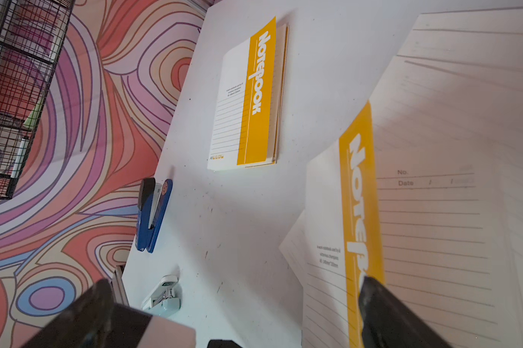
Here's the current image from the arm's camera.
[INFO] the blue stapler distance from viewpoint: 541 millimeters
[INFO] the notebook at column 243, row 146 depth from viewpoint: 374 millimeters
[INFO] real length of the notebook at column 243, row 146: 207 millimeters
